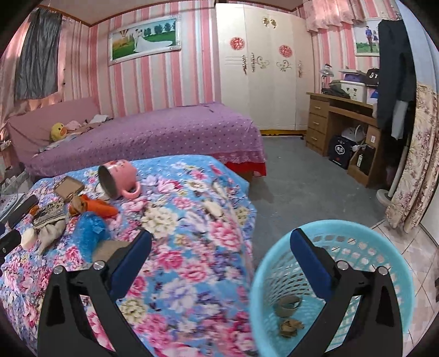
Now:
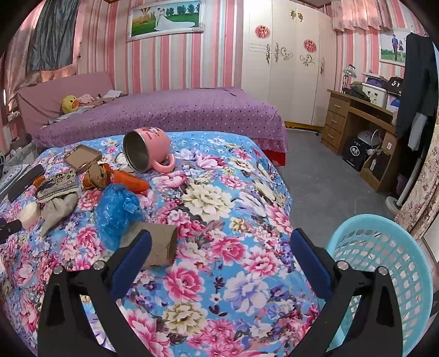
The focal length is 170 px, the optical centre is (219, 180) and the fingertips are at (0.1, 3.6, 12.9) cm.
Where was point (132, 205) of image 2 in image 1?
[98, 227]
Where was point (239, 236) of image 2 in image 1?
[181, 249]
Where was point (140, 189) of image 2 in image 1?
[110, 214]
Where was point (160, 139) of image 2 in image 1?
[125, 171]
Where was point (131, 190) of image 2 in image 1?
[101, 216]
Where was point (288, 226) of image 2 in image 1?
[229, 239]
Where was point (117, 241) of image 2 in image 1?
[90, 255]
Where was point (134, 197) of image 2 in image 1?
[100, 222]
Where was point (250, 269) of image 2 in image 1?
[184, 276]
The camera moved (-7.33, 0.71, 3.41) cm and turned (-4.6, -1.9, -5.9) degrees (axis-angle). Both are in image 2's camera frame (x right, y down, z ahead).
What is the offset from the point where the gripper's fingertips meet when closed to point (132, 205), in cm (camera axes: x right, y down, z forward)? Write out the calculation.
Same point in image 1: (98, 227)
Lens distortion: too large to triangulate
Depth ≈ 15.2 cm
Right of the camera ≈ -8.7 cm
Down from the camera ≈ 2.5 cm
From the fingertips = (right, down, depth) - fingertips = (-8.7, 2.5, 15.2) - (0.1, 3.6, 12.9) = (-8.8, -1.1, 2.3) cm
Is that point where the fingertips would close? no
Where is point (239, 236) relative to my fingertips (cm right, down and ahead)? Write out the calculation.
Same point in image 1: (181, 249)
Lens distortion: too large to triangulate
Depth ≈ 17.6 cm
Right of the camera ≈ 2.2 cm
Down from the camera ≈ 6.0 cm
From the fingertips = (right, down, depth) - fingertips = (2.2, 6.0, 17.6) - (0.1, 3.6, 12.9) = (2.1, 2.4, 4.7) cm
Is that point where the fingertips would close? no
